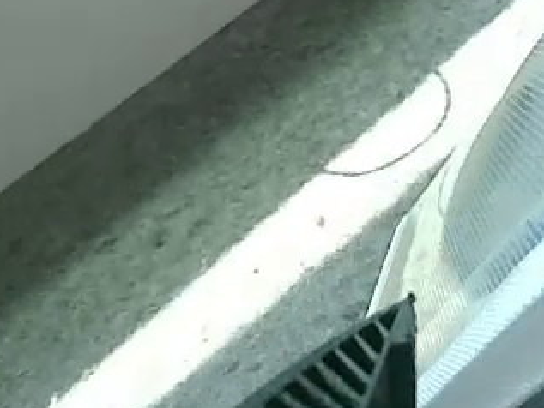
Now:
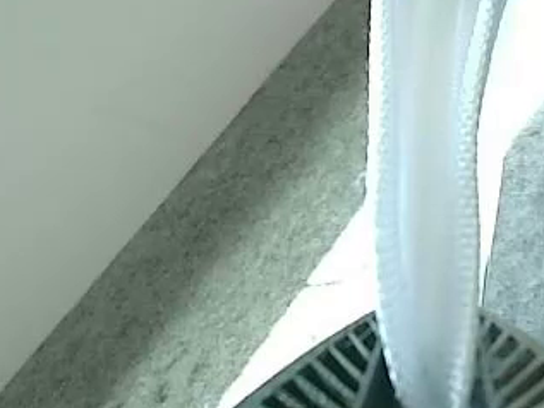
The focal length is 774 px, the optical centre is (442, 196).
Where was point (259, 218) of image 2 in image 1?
[286, 95]
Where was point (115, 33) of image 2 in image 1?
out of view
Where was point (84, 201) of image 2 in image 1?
[113, 33]
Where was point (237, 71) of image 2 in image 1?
out of view
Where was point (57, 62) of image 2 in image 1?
out of view
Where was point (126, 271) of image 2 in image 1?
[139, 113]
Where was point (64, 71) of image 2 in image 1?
out of view
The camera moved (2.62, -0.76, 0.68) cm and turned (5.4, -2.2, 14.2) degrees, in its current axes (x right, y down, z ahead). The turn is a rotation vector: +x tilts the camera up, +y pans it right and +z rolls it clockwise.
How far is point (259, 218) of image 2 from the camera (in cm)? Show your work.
Match in image 1: (286, 95)
Lens distortion: small
Without the rotation = (286, 95) rotated by (-5.4, 2.2, -14.2) degrees = (306, 205)
Parallax in x = 306 − 259 = 47 px
Pixels from centre = 306 − 442 = -136 px
Depth = (focal length × move right − pixels from centre × move ahead) / parallax = (774 × 2.62 − (-136) × 0.68) / 47 = (2027.88 − (-92.48)) / 47 = 2120.36 / 47 = 45.1 cm
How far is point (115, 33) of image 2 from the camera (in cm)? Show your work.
Match in image 1: out of view, so can't triangulate
Depth by eye ≈ 48.8 cm
